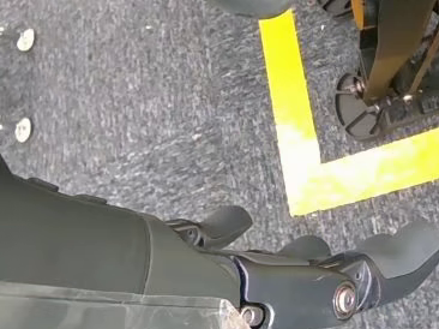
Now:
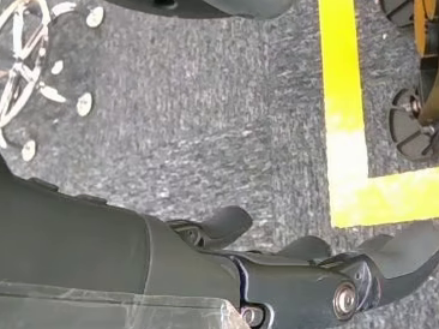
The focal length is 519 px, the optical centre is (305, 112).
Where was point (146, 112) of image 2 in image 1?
[91, 129]
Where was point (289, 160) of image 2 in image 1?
[242, 157]
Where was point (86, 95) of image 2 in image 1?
[25, 120]
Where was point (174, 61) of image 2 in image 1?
[115, 75]
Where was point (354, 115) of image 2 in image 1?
[301, 106]
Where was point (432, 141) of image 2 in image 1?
[378, 119]
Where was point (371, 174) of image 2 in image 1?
[323, 160]
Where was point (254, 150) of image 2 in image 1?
[206, 152]
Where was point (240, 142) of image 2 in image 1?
[191, 146]
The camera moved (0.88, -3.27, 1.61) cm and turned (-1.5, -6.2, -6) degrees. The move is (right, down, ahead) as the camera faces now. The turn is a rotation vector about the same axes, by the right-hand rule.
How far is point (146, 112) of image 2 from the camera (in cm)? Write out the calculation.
In image 1: (91, 129)
Lens distortion: small
Corrected for the turn = (91, 129) rotated by (1.5, 6.2, 6) degrees = (154, 96)
Disparity in y = 96 - 112 = -16 px
Pixels from centre = 96 - 112 = -16 px
Depth = (focal length * move down - pixels from centre * move ahead) / disparity = (519 * (-3.27) - (-16) * 1.61) / (-16) = (-1697.13 - (-25.76)) / (-16) = -1671.37 / (-16) = 104.5 cm
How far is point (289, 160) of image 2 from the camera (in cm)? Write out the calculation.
In image 1: (242, 157)
Lens distortion: small
Corrected for the turn = (242, 157) rotated by (1.5, 6.2, 6) degrees = (295, 139)
Disparity in y = 139 - 160 = -21 px
Pixels from centre = 139 - 112 = 27 px
Depth = (focal length * move down - pixels from centre * move ahead) / disparity = (519 * (-3.27) - 27 * 1.61) / (-21) = (-1697.13 - 43.47) / (-21) = -1740.6 / (-21) = 82.9 cm
